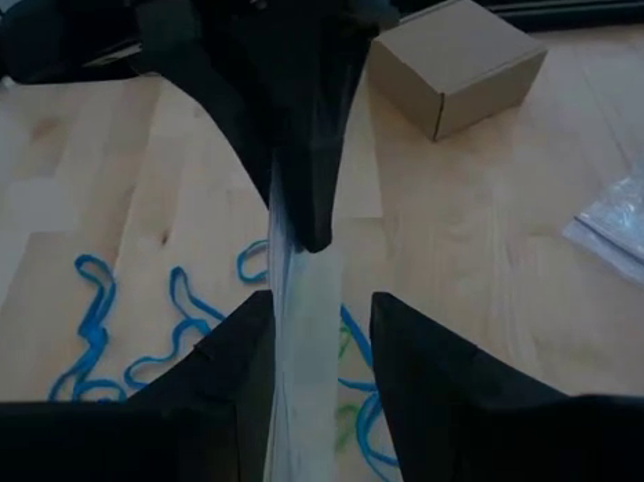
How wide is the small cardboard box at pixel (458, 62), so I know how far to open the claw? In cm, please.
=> 12.0 cm
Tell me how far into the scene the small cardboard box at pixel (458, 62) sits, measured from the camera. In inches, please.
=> 14.5 in
